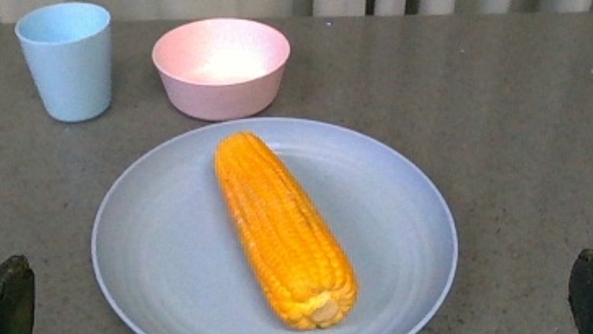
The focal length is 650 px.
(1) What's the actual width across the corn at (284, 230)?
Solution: Close to 0.049 m.
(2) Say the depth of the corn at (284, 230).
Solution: I'd estimate 0.370 m.
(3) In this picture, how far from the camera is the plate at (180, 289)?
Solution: 0.388 m.
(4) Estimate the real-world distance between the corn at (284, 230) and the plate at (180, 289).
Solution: Approximately 0.075 m.
